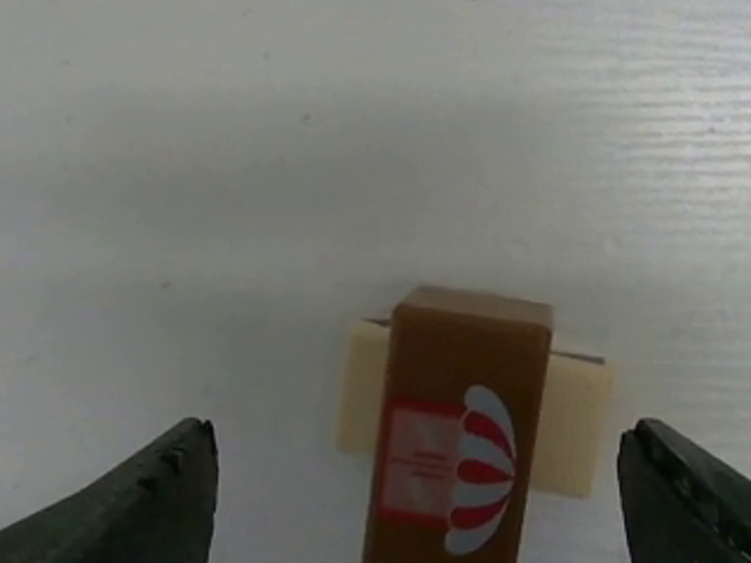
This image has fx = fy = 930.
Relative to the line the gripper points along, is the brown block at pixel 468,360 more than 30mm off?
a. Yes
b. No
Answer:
b.
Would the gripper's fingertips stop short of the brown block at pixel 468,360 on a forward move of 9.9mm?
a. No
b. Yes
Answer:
b.
